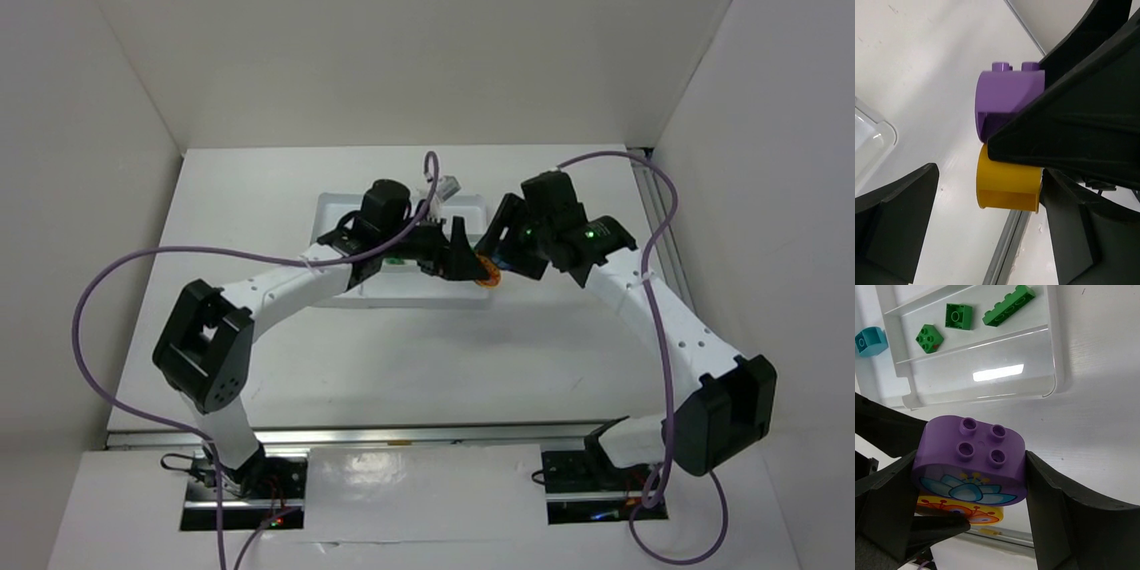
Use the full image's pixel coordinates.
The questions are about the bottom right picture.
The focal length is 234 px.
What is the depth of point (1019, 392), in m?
0.33
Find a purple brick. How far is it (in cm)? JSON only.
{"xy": [970, 457], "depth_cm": 10.9}
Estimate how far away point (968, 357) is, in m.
0.35
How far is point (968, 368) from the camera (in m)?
0.36
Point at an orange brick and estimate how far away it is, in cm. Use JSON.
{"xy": [964, 509], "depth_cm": 14.6}
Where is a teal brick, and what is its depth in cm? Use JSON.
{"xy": [870, 342], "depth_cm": 40.3}
